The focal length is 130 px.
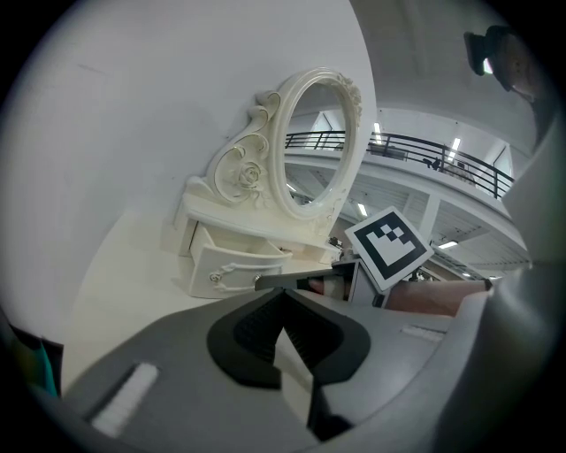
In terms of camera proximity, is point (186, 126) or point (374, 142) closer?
point (186, 126)

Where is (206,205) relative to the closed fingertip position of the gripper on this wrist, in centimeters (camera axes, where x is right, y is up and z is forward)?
(-18.5, 10.0, 17.4)

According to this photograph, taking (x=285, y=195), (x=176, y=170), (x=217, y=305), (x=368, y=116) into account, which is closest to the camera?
(x=217, y=305)

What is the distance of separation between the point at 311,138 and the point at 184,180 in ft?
14.482

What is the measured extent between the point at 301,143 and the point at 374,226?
449.6cm

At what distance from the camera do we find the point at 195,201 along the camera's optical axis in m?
0.263

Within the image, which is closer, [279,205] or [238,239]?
[238,239]

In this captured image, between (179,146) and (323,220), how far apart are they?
26.25 inches

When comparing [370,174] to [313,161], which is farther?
[313,161]

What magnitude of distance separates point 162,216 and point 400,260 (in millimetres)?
413

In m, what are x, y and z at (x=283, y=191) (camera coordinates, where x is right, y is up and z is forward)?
(0.003, 0.108, 0.414)

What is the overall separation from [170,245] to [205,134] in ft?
0.837

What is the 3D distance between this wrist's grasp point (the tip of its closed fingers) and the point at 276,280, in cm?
4.6

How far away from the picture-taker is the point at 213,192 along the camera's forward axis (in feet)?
0.935

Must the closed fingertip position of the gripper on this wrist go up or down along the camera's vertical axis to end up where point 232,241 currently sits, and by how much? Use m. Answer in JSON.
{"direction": "up", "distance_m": 0.024}

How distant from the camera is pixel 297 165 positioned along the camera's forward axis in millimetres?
3768

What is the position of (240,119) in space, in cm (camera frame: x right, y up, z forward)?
(-10.7, 27.7, 28.3)

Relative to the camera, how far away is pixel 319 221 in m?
0.678

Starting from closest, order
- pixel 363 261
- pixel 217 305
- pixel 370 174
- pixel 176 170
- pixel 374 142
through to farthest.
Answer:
pixel 217 305 < pixel 363 261 < pixel 176 170 < pixel 370 174 < pixel 374 142

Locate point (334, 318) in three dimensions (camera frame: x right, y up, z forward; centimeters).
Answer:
(2.8, -5.0, 6.1)

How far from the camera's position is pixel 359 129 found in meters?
0.583

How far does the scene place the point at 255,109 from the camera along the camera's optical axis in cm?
26.5

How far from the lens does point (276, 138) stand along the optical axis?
1.053 feet

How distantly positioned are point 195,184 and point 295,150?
4.191 meters

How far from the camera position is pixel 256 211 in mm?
392

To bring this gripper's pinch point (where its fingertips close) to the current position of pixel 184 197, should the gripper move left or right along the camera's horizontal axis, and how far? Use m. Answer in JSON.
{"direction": "left", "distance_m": 0.210}

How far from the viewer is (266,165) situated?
0.355 m
